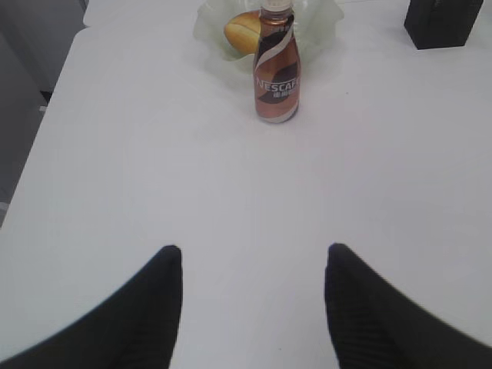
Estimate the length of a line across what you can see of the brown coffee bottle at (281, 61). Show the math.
True span ≈ 5.2 cm
Edges: (254, 61), (300, 61)
Span in pixels = 300 - 254 = 46 px
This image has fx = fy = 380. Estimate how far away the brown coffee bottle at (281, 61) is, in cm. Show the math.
Distance from the camera = focal length · true span / span in pixels = 380 · 5.2 / 46 = 43.0 cm
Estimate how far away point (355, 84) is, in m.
0.532
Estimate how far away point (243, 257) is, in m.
0.378
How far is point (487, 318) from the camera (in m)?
0.329
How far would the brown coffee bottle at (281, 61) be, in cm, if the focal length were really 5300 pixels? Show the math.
Distance from the camera = focal length · true span / span in pixels = 5300 · 5.2 / 46 = 599.1 cm
